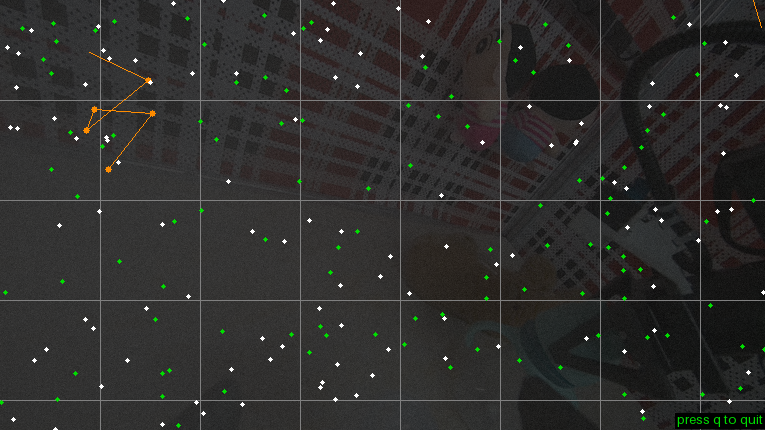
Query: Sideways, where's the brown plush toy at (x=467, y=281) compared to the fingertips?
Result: Right by 131 millimeters
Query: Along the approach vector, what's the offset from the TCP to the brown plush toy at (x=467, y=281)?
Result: 288 millimeters
